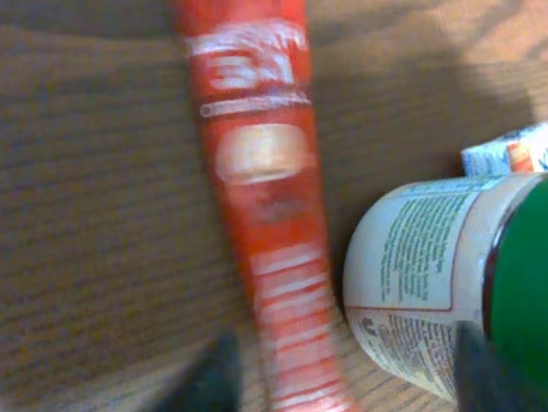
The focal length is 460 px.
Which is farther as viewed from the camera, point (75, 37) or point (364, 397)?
point (364, 397)

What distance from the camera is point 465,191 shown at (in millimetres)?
118

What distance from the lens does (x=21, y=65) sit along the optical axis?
11.5cm

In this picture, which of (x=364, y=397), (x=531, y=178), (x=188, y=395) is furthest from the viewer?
(x=364, y=397)

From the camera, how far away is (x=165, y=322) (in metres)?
0.127

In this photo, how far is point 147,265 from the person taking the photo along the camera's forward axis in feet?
0.410

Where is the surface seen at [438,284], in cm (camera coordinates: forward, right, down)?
(10.7, 4.0, 1.9)

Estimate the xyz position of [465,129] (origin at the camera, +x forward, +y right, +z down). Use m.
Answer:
(0.176, 0.078, -0.031)

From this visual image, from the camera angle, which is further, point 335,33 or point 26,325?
point 335,33

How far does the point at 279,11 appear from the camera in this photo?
132 mm

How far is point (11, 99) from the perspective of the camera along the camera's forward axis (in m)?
0.115

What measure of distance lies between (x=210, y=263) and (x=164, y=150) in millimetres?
33

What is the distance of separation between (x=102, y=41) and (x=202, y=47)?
0.025 meters

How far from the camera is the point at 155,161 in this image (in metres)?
0.127

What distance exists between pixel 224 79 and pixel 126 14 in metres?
0.030

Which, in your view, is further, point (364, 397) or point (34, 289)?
point (364, 397)

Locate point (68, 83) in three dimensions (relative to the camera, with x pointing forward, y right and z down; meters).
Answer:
(0.119, -0.050, -0.030)

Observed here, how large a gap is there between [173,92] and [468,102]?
4.59 inches

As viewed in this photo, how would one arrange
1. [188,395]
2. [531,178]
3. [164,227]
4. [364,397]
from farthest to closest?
[364,397]
[164,227]
[531,178]
[188,395]

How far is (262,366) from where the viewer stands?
137mm

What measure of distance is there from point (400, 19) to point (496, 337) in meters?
0.121

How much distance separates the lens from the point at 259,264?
0.136 m

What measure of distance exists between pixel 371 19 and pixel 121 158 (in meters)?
0.097
